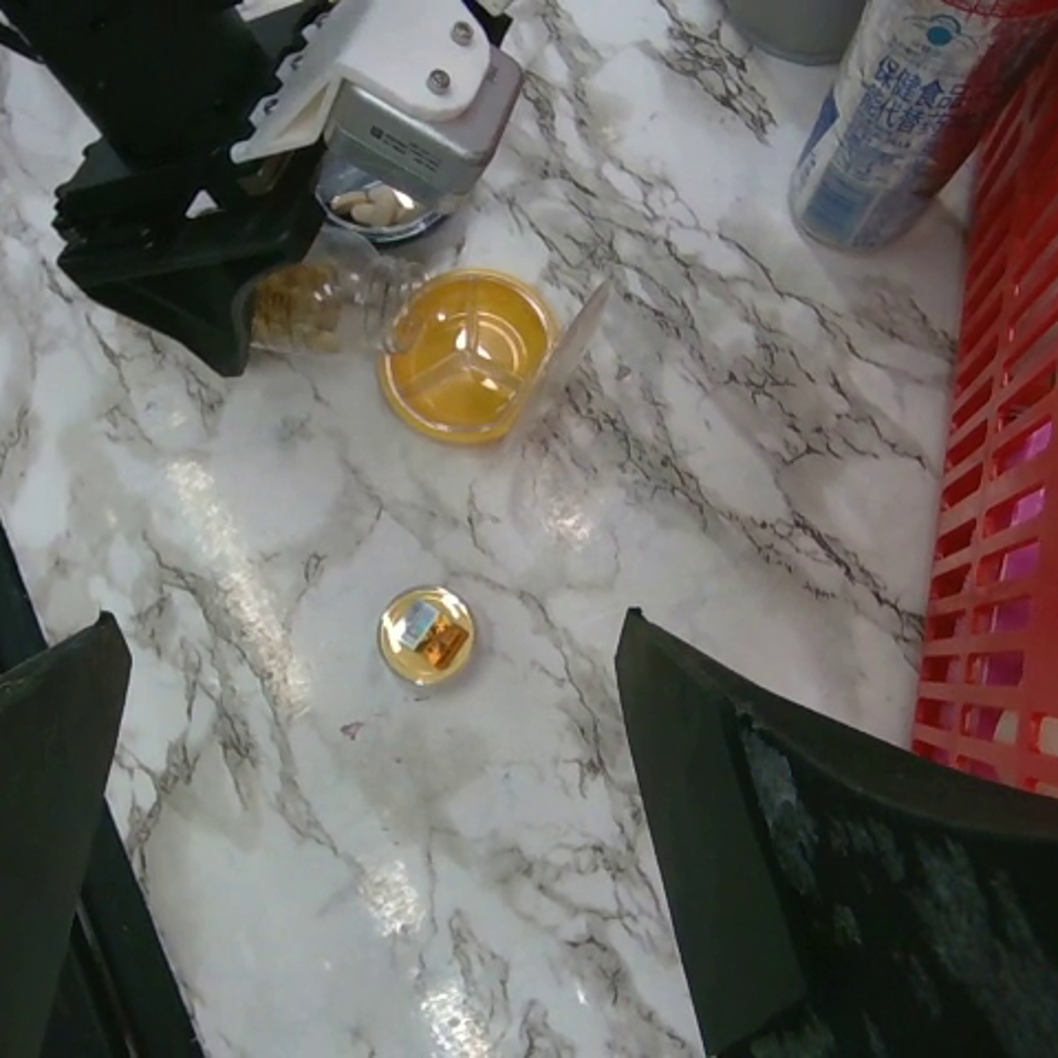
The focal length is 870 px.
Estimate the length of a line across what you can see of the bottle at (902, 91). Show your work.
Physical span: about 5.0 cm
Edge pixels: (849, 55), (974, 141)
Span in the image = sqrt((974 - 849)^2 + (141 - 55)^2) = 152 px
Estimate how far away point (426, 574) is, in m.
0.357
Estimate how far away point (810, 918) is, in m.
0.080
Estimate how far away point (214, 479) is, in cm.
38.1
